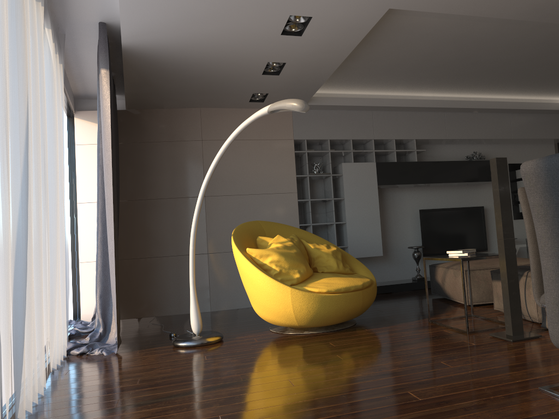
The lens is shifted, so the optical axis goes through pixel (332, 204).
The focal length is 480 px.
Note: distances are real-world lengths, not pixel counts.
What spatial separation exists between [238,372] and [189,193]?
3331 millimetres

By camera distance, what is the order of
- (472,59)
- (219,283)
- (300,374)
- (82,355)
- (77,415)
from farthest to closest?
(219,283) > (472,59) > (82,355) > (300,374) > (77,415)

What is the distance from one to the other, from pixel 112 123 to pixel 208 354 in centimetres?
217

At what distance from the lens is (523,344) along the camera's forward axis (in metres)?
3.14

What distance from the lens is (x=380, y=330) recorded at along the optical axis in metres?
3.91

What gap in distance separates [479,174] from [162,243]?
14.7 ft

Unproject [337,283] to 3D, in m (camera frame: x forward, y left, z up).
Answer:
(4.04, -0.04, -0.66)

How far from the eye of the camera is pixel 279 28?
12.7ft

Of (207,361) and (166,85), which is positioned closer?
(207,361)

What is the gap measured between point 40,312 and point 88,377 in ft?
2.10

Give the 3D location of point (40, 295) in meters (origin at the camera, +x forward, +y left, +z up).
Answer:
(2.69, 1.64, -0.51)

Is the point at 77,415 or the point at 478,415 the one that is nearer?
the point at 478,415

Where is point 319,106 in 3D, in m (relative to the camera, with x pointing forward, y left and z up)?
(6.26, 0.16, 1.28)

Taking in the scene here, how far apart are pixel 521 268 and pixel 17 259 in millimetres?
3571

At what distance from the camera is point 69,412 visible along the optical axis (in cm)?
241

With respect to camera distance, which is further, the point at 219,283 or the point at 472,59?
the point at 219,283

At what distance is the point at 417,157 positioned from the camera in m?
7.22

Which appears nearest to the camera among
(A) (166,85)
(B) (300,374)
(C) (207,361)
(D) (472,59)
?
(B) (300,374)

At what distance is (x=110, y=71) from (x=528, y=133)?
5.91 m

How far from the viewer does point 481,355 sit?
9.65 ft

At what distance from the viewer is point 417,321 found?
4208 millimetres

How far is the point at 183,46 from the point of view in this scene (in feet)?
13.5

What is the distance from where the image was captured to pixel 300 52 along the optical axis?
4406 mm
